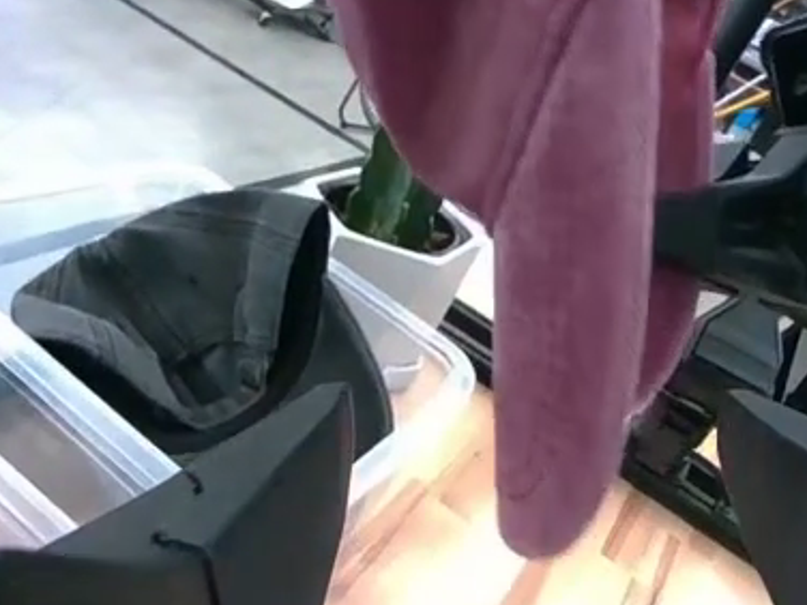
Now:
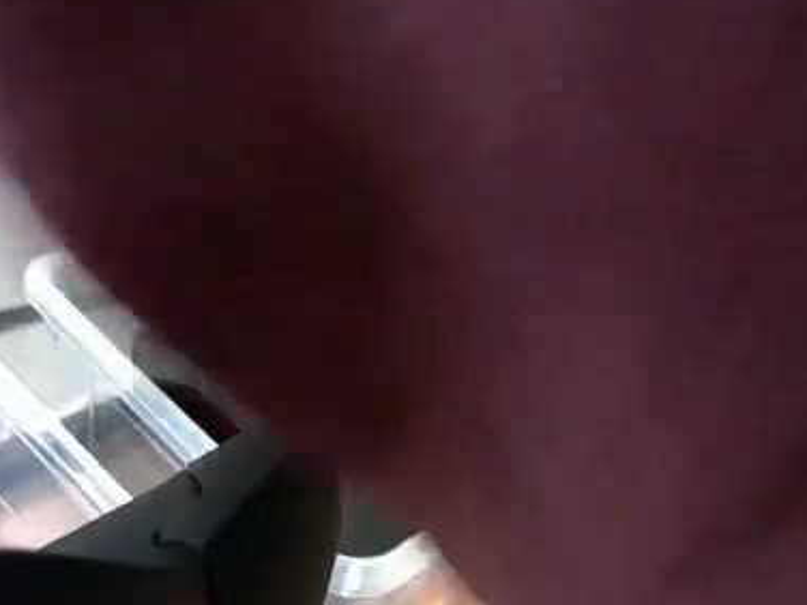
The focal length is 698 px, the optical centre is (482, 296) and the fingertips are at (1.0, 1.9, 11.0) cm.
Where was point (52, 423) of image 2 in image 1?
out of view
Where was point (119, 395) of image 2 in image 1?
out of view
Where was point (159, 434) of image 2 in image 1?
[48, 401]
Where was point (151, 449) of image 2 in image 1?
[41, 418]
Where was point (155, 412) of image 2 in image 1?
[42, 377]
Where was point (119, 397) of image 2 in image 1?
out of view
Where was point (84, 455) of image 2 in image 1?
out of view
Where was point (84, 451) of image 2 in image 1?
out of view
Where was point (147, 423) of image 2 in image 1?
[33, 390]
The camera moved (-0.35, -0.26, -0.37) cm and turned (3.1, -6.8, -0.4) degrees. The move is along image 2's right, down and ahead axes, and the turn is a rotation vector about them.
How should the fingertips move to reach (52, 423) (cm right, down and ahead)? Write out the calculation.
Match in image 1: out of view, so can't triangulate
Depth ≈ 28.5 cm
Right of the camera ≈ -17.8 cm
Down from the camera ≈ 5.3 cm
From the fingertips = (right, down, depth) - fingertips = (-17.8, 5.3, 28.5) - (1.0, 1.9, 11.0) = (-18.8, 3.4, 17.5) cm
Between the fingers? no
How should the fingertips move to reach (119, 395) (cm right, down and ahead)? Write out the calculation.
Match in image 1: out of view, so can't triangulate
Depth ≈ 31.2 cm
Right of the camera ≈ -16.4 cm
Down from the camera ≈ 4.5 cm
From the fingertips = (right, down, depth) - fingertips = (-16.4, 4.5, 31.2) - (1.0, 1.9, 11.0) = (-17.4, 2.6, 20.2) cm
Between the fingers? no
